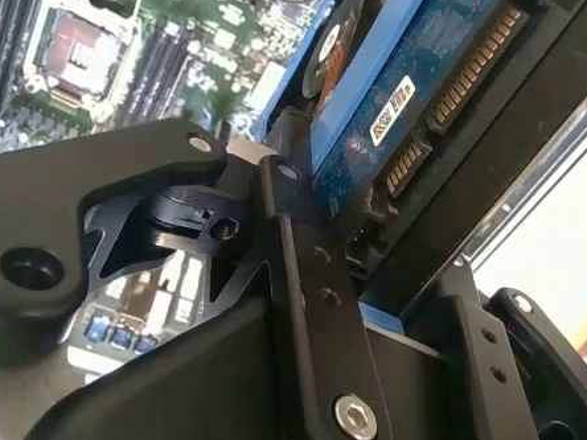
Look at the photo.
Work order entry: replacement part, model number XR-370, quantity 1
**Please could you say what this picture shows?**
It shows a close view of black mechanical gripper parts in front of electronic circuit boards.

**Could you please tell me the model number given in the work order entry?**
XR-370

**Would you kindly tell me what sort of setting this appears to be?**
It is a close-up setting among electronic hardware, with circuit boards in view.

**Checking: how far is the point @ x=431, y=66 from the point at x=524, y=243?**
51.1 cm

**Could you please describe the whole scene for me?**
Black gripper parts with bolts and holes fill much of the foreground. Near them is a blue circuit board with gold contacts and a white label, set along a dark frame. Behind, a green circuit board with many small components can be seen, along with a bright area at the right.

